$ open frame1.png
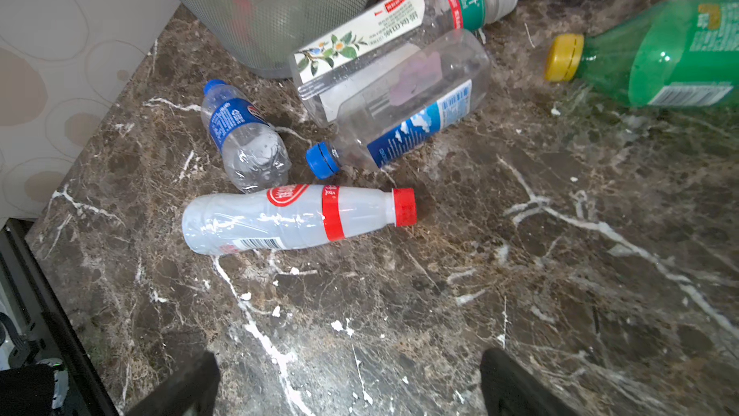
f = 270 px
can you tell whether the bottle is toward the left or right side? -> right
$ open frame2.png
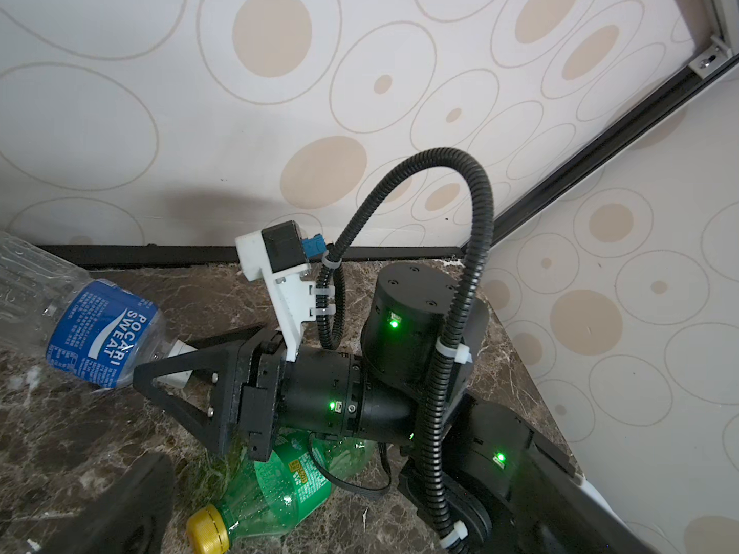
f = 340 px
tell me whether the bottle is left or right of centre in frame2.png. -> left
